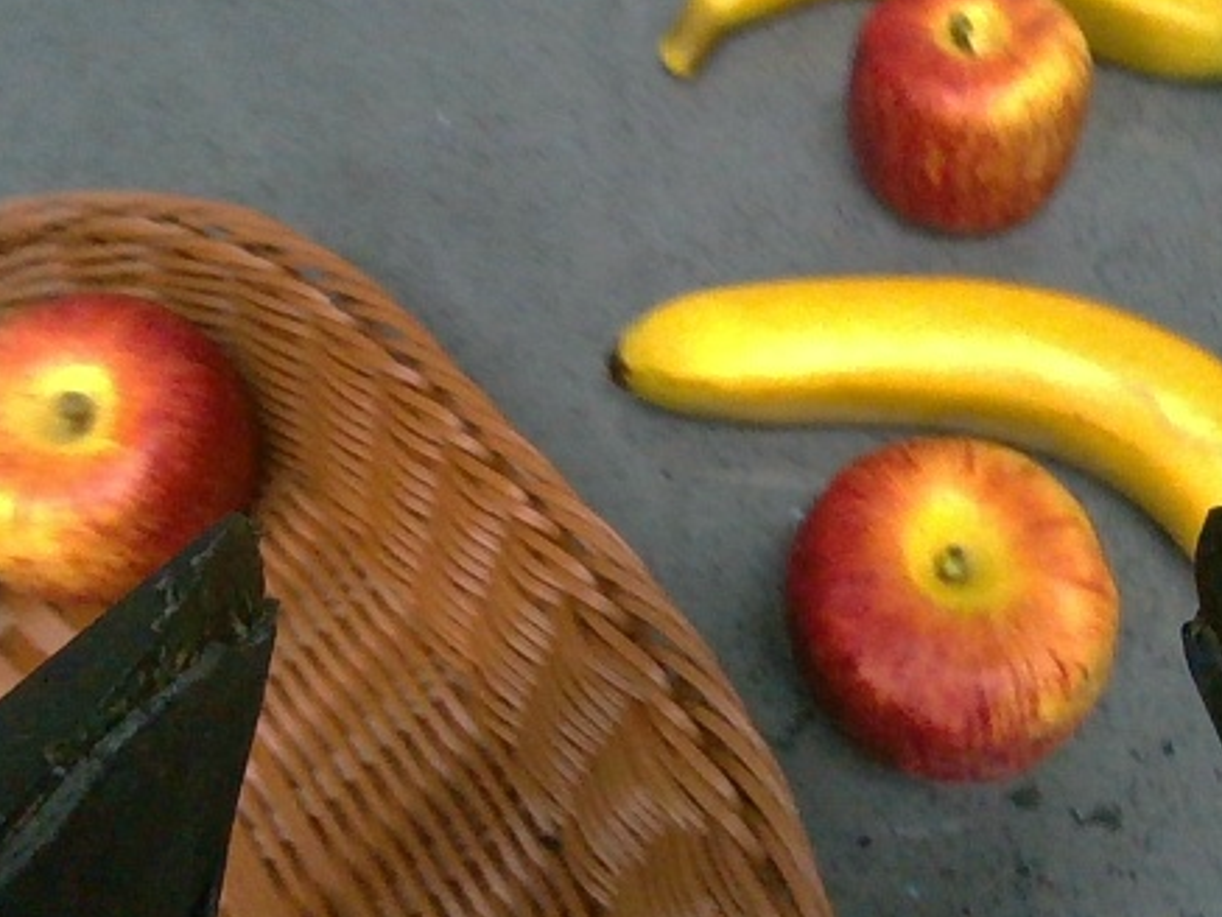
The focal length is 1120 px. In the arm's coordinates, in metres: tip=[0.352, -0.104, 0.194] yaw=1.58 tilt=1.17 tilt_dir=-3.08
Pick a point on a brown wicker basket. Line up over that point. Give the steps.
Brown wicker basket: pixel (499, 728)
Where the gripper would land: (730, 810)
Error right in the image ≈ -0.052 m
Error up in the image ≈ 0.028 m
Image right, in the arm's axes = (cos(yaw), sin(yaw)) = (cos(1.58), sin(1.58)) = (-0.009, 1.000)
Image up, in the arm's axes = (-sin(yaw), cos(yaw)) = (-1.000, -0.009)
Move = error right * image right + error up * image up = -0.052 * (-0.009, 1.000) + 0.028 * (-1.000, -0.009) = (-0.028, -0.052) m
Target = tip + move = (0.352, -0.104) + (-0.028, -0.052) = (0.324, -0.156) m
Length of the move = sqrt((-0.028)^2 + (-0.052)^2) = 0.059 m
Lined up to begin with (within 0.02 m)? 0.059 >= 0.02, so no
